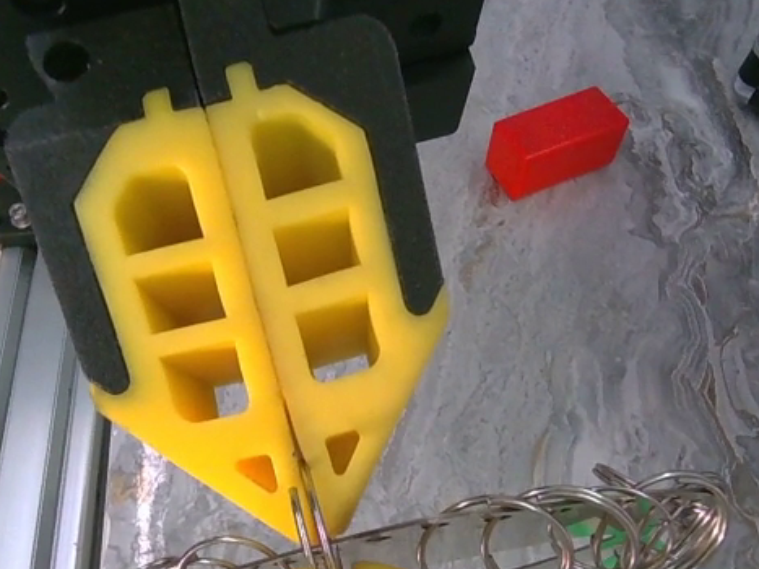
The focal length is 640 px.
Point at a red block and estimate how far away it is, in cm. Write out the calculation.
Position in the image: (545, 145)
Edge pixels: (487, 167), (624, 116)
Apparent size = √((624 − 487)² + (167 − 116)²) = 146 px
True size ≈ 6.8 cm
Depth = focal length × true size ÷ apparent size = 640 × 6.8 ÷ 146 = 29.8 cm
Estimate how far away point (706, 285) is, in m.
0.29
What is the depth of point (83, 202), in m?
0.08
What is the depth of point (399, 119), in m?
0.08
